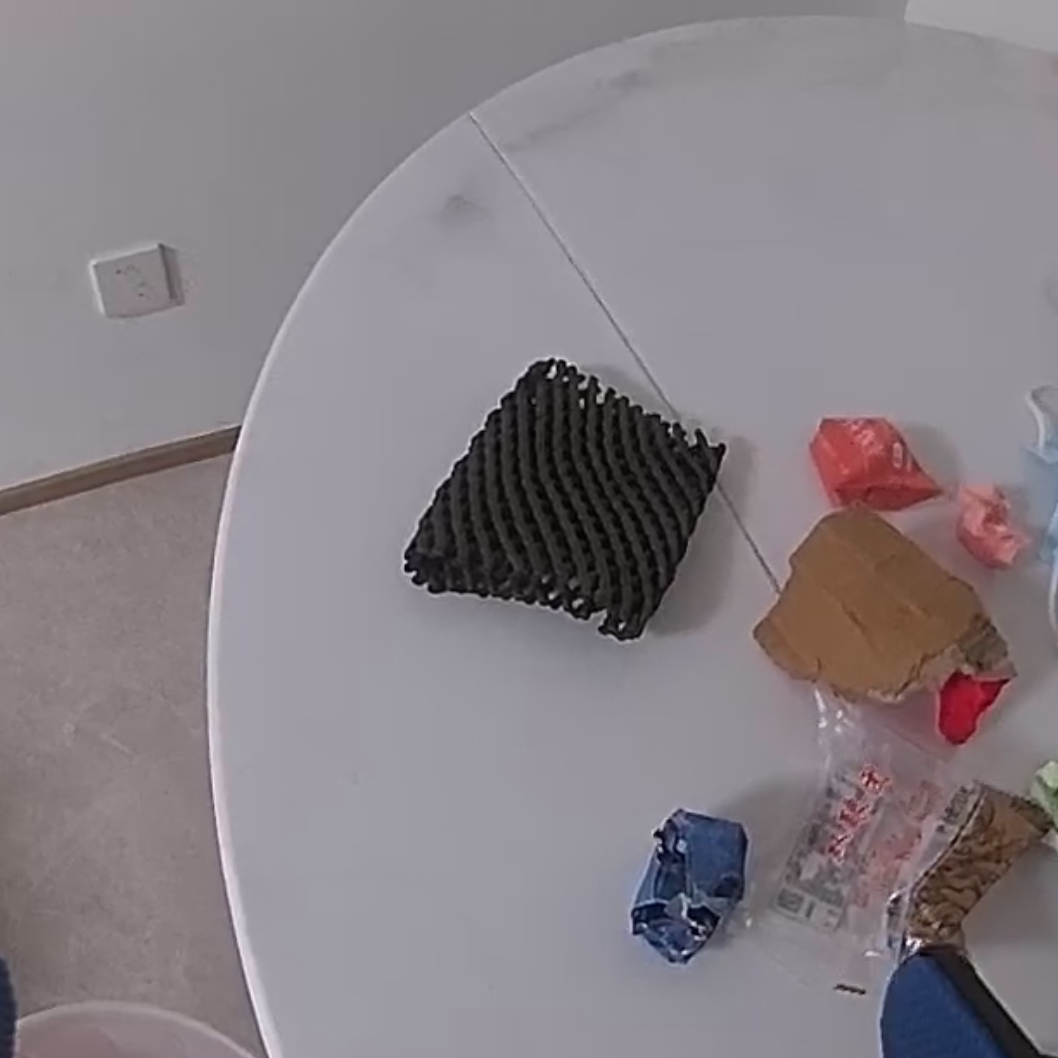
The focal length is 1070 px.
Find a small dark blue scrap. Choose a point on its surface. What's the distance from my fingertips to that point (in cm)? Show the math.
Where the fingertips would meet: pixel (441, 949), depth ≈ 13.1 cm
Small dark blue scrap: pixel (688, 891), depth ≈ 33.4 cm
Ahead = object depth − fingertip depth = 33.4 − 13.1 = 20.3 cm
Right of the fingertips ≈ 8.0 cm
Down from the fingertips ≈ 3.6 cm
Distance = √(ahead² + right² + down²) = √(20.3² + 8.0² + 3.6²) = 22.1 cm
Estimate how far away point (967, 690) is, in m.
0.39
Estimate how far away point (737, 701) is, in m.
0.41
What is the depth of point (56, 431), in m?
1.35
